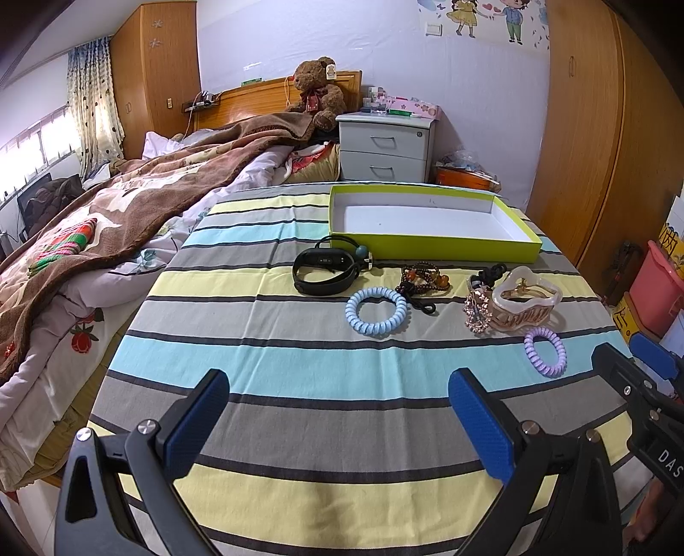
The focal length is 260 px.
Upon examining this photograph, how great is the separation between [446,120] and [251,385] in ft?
5.034

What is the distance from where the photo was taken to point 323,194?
425 millimetres

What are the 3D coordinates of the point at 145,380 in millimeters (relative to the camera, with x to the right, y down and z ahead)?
(-165, 74, 173)

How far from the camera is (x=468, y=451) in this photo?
0.441 ft

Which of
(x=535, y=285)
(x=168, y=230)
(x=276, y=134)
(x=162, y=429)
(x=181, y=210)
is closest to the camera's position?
(x=162, y=429)

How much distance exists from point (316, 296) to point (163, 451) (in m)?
0.200

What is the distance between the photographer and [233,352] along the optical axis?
200 mm

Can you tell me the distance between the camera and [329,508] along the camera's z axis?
114 mm

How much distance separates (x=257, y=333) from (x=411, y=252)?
17.8 centimetres

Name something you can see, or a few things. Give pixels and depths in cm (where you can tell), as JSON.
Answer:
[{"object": "beaded bracelet", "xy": [423, 278]}, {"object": "purple coil hair tie", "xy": [545, 351]}, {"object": "blue coil hair tie", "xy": [376, 311]}, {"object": "brown blanket", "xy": [128, 205], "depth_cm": 61.2}, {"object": "grey nightstand", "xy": [385, 150], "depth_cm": 97.5}, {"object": "lime-green tray", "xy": [453, 250], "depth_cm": 27.1}]

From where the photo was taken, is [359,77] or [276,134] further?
[359,77]

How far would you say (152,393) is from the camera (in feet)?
0.543

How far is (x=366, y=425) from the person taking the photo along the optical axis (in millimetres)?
155

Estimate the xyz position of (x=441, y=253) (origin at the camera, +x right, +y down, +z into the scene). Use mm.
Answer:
(116, -45, 275)

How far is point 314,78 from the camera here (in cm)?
95.4

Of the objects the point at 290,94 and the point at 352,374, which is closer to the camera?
the point at 352,374

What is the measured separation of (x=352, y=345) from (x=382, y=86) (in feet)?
5.062

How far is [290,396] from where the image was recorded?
0.565 ft
